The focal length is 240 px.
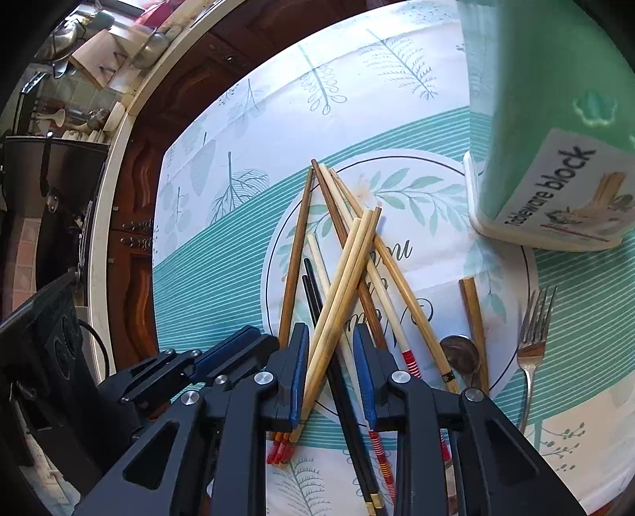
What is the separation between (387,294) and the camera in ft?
0.621

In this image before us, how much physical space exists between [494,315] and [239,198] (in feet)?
0.956

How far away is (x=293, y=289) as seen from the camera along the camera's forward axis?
0.744ft

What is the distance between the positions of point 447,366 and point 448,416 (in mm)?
114

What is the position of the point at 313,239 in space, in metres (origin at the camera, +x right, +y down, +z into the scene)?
(-0.009, -0.029, 0.224)

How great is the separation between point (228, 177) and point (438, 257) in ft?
0.895

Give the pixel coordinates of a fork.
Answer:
(534, 344)

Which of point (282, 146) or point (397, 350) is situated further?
point (282, 146)

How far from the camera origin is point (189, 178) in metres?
0.349

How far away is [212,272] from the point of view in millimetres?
289

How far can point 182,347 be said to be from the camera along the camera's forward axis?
0.314m

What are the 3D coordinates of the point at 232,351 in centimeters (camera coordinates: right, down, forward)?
(-6.9, 6.2, 17.3)

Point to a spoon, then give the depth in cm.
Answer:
(460, 353), 15.6 cm

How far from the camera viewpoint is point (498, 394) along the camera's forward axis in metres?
0.137

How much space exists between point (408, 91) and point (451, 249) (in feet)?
0.558

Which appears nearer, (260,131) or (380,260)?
(380,260)

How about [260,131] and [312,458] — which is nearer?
[312,458]

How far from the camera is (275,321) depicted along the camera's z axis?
0.237m

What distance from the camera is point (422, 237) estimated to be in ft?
0.593
